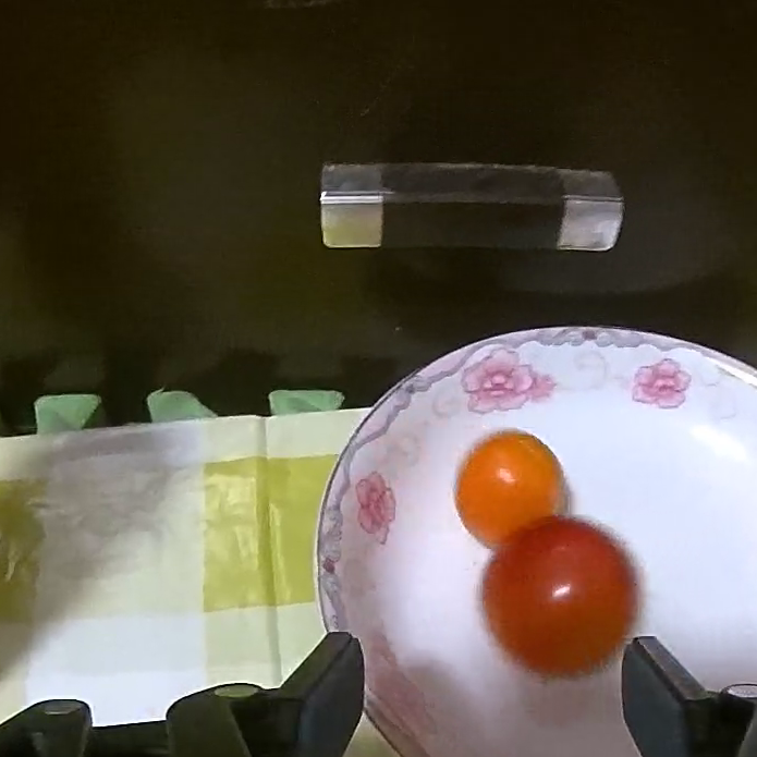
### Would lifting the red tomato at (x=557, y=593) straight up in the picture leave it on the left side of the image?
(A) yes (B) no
(B)

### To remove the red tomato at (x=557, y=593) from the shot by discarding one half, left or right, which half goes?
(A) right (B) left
(A)

